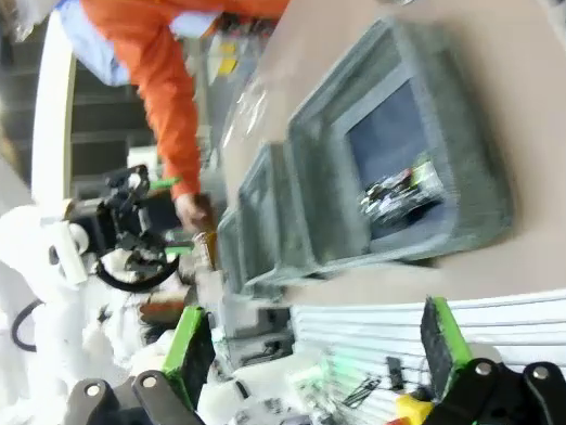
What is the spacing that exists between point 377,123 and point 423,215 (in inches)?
5.43

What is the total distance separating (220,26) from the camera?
128.6cm

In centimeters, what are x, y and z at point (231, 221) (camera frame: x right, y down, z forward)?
(-14.6, 2.6, 110.8)

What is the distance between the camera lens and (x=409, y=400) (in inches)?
24.97

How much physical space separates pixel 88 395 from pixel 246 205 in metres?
0.799

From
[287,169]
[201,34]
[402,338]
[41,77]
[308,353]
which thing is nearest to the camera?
[287,169]

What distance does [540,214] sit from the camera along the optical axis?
28.6 centimetres

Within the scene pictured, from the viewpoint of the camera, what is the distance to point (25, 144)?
5296 mm

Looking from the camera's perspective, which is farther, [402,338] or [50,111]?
[50,111]

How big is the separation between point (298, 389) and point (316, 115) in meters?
0.803

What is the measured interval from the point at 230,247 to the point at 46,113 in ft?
19.699

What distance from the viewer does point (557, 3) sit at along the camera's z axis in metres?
0.234

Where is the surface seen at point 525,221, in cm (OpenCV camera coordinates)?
(21.4, 0.9, 30.2)

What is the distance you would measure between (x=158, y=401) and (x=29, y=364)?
391.9 cm

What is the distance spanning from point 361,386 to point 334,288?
9.21 inches

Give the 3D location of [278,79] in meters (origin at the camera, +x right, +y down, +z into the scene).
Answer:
(-0.012, -0.285, 0.813)

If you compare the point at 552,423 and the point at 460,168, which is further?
the point at 460,168

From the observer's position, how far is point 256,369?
3.537 ft

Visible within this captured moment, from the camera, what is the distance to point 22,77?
5335mm

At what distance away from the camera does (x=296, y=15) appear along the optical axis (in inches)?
27.39

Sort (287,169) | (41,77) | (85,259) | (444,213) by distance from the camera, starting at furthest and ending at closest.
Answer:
(41,77) → (287,169) → (85,259) → (444,213)

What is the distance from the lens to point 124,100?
6.052 meters

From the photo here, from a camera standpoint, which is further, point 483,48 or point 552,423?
point 483,48
